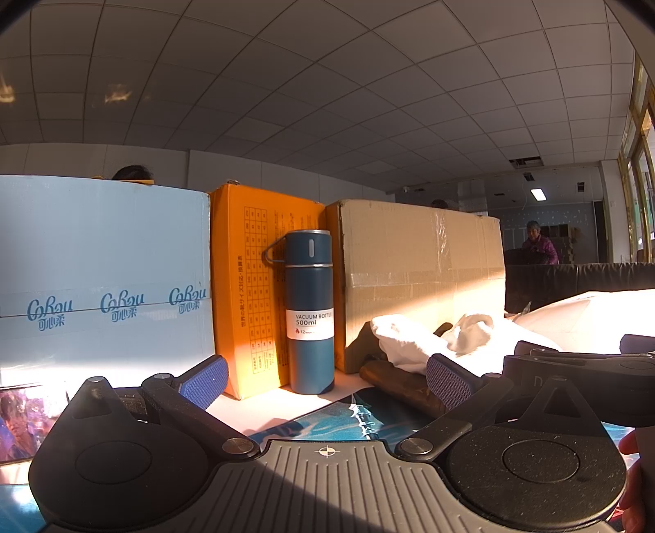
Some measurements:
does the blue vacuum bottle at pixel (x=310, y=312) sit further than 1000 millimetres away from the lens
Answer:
No.
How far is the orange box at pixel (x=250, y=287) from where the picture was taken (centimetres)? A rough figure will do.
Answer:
Approximately 40 centimetres.
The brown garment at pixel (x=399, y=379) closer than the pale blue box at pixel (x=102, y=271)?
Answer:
No.
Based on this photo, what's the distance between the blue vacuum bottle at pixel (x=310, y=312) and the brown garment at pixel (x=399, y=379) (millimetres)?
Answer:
Approximately 145 millimetres.
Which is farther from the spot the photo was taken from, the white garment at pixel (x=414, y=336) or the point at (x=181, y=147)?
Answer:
The point at (x=181, y=147).
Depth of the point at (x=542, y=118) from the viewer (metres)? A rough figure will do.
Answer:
Approximately 2.59 metres.
